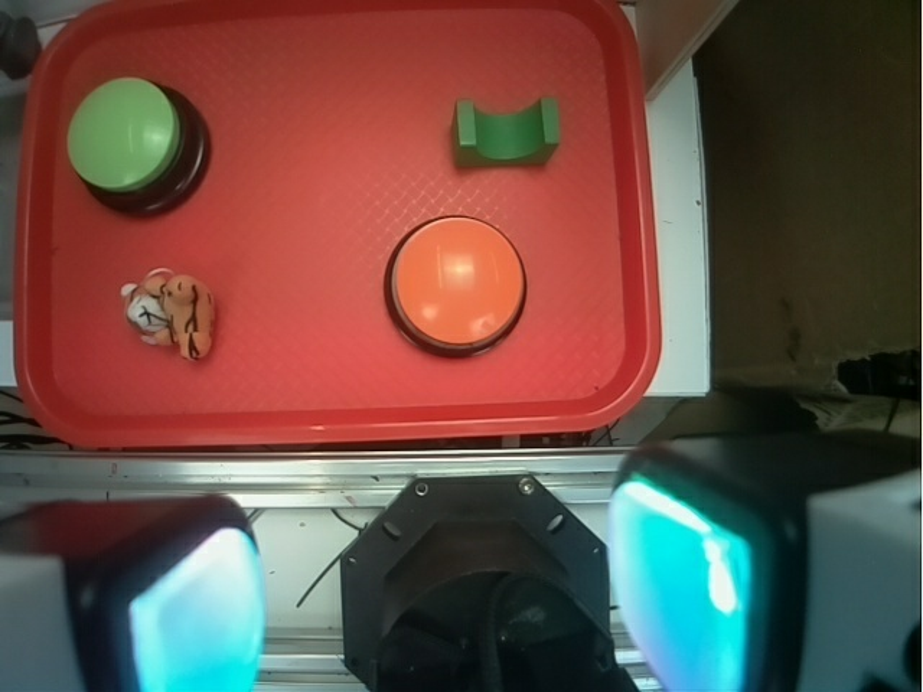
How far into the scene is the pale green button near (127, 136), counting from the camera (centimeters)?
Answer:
Approximately 27.8 cm
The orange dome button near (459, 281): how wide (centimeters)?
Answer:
Approximately 8.7 cm
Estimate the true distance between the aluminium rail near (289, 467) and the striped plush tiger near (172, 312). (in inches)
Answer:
Approximately 5.0 in
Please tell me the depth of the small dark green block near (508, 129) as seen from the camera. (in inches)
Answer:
Approximately 12.2 in
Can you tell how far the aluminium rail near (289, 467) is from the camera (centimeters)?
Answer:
Approximately 31.6 cm
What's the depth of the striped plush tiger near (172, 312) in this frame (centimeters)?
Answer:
Approximately 29.8 cm
